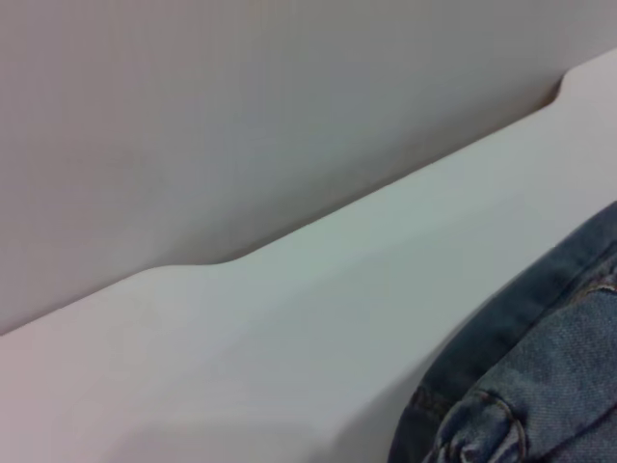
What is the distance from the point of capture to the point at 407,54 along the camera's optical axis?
14.72 inches

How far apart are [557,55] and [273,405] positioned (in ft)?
1.209

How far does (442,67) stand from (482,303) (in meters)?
0.164

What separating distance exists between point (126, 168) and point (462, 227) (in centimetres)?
22.1

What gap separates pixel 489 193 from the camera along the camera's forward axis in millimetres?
418

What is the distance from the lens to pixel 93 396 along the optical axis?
31.3cm

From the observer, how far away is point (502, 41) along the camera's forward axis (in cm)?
42.6

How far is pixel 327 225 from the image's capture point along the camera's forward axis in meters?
0.395

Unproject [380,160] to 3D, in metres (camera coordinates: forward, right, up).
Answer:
(0.436, 0.059, 0.055)

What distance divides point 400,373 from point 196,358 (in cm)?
11.4

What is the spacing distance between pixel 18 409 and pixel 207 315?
0.355ft

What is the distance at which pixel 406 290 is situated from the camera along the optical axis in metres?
0.363

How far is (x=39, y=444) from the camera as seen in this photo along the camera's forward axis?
0.971 ft

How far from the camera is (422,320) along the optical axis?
349 mm

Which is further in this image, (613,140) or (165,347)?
(613,140)

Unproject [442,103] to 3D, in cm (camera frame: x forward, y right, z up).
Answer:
(43.3, 10.4, 9.6)

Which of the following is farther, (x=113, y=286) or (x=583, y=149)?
(x=583, y=149)

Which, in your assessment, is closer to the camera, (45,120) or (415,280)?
(45,120)

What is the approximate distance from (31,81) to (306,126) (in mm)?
164

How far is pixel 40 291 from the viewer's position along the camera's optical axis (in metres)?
0.333

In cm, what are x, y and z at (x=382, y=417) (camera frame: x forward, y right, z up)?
(31.1, 4.3, -9.6)

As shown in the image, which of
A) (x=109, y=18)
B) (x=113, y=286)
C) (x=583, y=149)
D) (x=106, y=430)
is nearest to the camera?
(x=109, y=18)

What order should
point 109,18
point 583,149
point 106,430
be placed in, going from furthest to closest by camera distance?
1. point 583,149
2. point 106,430
3. point 109,18
